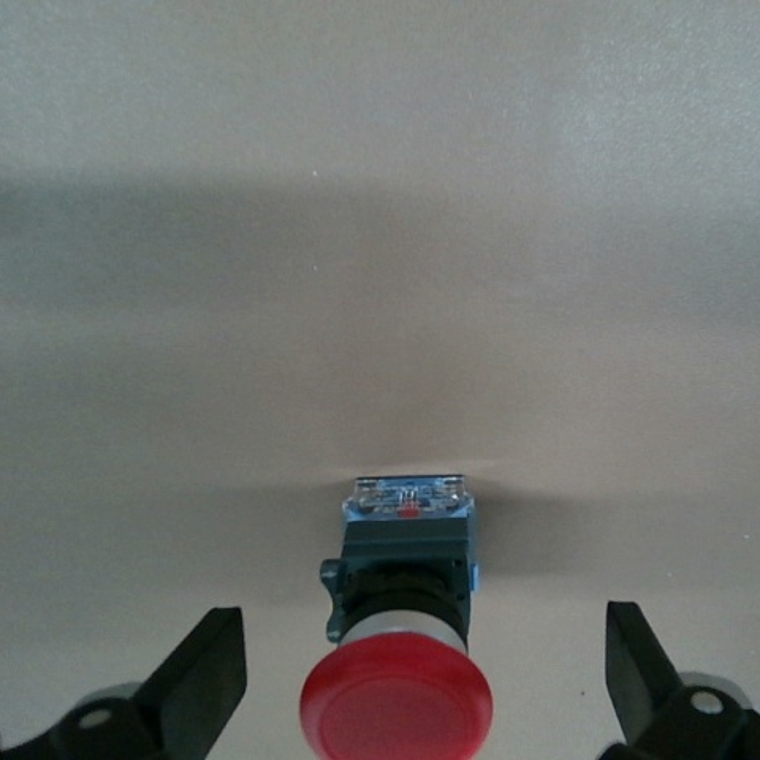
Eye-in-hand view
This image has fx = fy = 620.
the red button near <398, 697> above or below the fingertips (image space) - below
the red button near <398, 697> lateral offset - 3 mm to the left
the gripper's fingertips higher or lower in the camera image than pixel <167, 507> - lower
